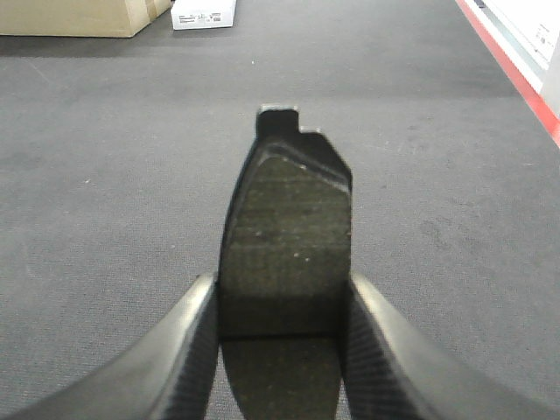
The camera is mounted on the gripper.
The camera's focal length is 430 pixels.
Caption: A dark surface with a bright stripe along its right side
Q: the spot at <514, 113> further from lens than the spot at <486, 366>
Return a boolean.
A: true
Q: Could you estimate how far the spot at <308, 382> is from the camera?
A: Estimated at 12.8 centimetres.
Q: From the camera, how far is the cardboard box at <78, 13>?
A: That's 96.6 centimetres.
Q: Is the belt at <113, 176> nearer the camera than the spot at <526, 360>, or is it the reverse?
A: The closer one is the spot at <526, 360>.
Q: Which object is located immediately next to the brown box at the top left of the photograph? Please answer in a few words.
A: A white box
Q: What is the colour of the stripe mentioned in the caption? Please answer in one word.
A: Red
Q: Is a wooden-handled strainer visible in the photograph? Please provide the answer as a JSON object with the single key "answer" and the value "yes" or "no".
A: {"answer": "no"}
